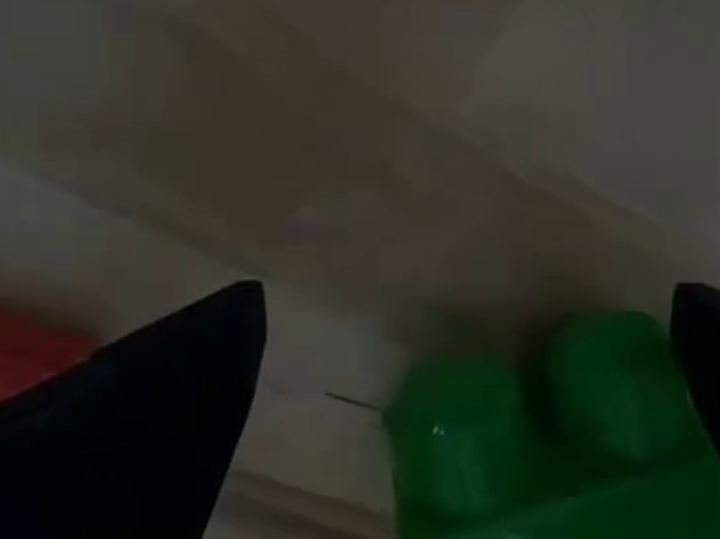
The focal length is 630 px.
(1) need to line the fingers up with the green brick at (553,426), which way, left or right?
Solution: The answer is right.
